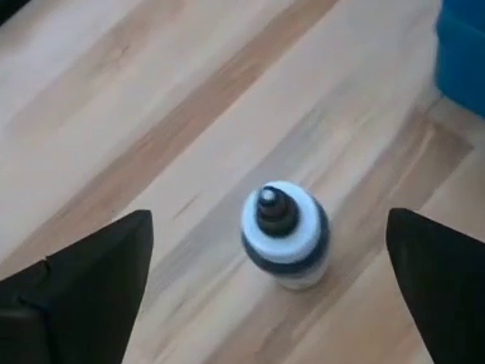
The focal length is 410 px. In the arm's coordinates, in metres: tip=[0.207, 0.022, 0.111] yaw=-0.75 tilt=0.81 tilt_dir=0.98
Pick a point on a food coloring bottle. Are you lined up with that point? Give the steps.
Food coloring bottle: pixel (284, 234)
Where the gripper would land if lowered straight down: (282, 257)
Gap right in the image: about 0.002 m
Gap up in the image: about 0.007 m
Image right, in the arm's axes = (cos(yaw), sin(yaw)) = (cos(-0.75), sin(-0.75)) = (0.732, -0.682)
Image up, in the arm's axes = (-sin(yaw), cos(yaw)) = (0.682, 0.732)
Move = gap right * image right + gap up * image up = 0.002 * (0.732, -0.682) + 0.007 * (0.682, 0.732) = (0.006, 0.004) m
Goal = tip + move = (0.207, 0.022) + (0.006, 0.004) = (0.213, 0.026) m
Distance to move = sqrt(0.006^2 + 0.004^2) = 0.007 m
Lined up (within 0.02 m)? 0.007 < 0.02, so yes
